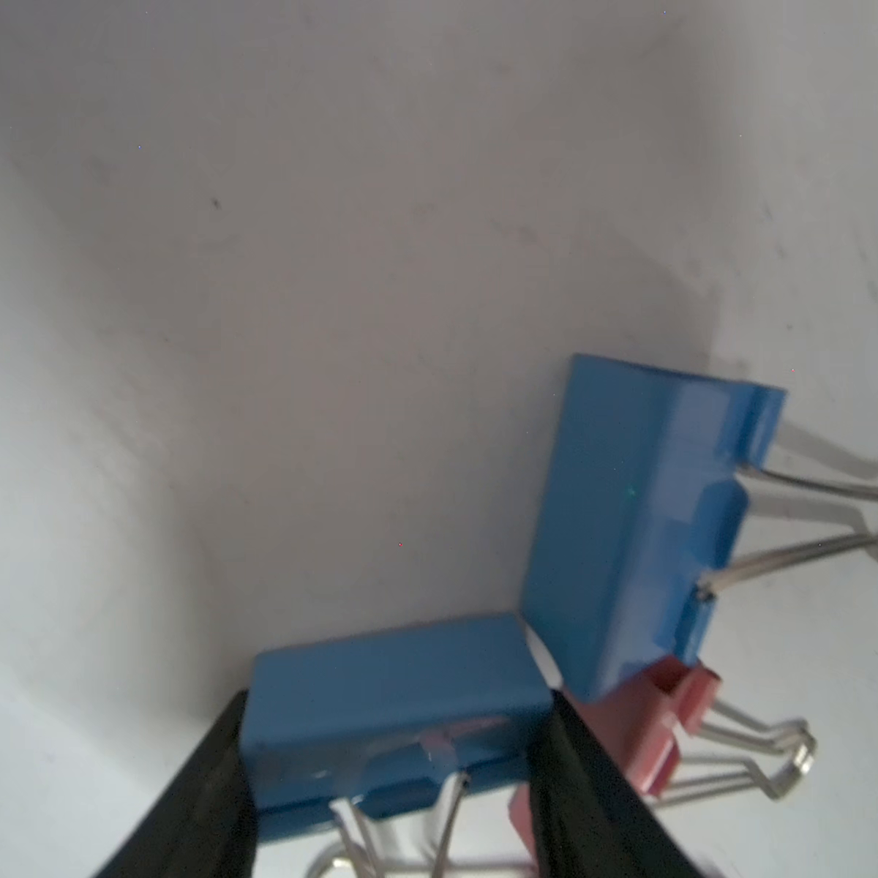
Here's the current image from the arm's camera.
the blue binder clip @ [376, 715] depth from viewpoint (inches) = 3.2
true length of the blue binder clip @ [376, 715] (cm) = 5.2
